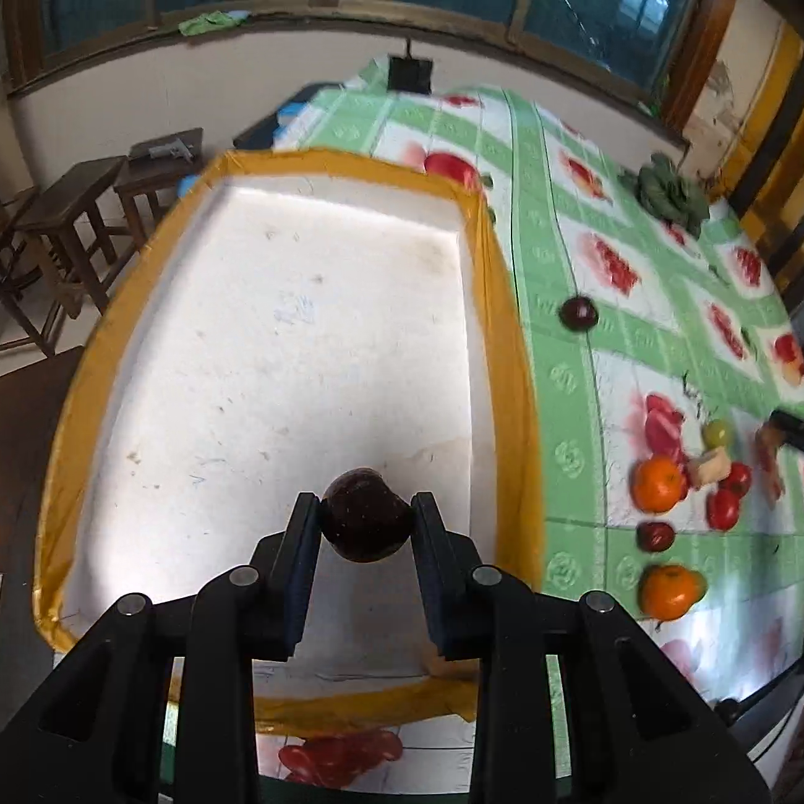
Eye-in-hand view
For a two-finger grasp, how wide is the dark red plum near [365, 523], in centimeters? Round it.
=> 3cm
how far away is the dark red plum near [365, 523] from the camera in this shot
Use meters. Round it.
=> 0.11m
